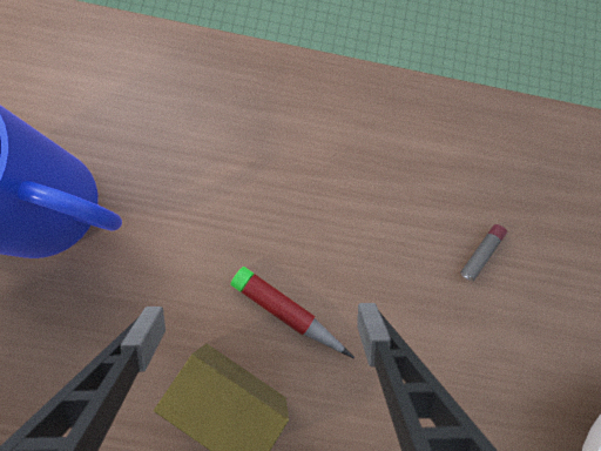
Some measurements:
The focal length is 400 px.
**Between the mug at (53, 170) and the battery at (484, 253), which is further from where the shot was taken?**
battery

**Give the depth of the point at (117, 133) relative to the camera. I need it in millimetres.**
287

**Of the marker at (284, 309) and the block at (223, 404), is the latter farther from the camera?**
no

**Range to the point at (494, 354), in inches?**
11.0

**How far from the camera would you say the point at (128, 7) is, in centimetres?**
106.5

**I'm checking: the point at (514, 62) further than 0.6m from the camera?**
yes

